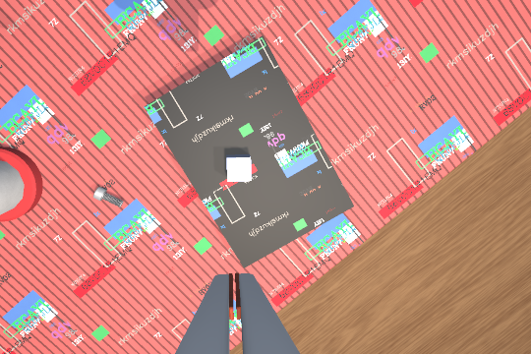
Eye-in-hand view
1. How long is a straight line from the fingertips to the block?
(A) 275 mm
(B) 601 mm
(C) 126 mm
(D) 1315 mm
A
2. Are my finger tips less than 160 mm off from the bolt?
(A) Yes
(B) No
B
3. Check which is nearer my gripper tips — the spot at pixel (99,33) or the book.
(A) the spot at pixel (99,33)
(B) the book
B
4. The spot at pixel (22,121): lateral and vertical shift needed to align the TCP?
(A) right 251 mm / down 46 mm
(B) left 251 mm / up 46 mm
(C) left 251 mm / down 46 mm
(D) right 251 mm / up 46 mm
B
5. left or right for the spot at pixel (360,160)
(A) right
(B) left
A
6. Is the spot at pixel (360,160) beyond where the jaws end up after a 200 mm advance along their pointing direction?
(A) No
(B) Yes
B
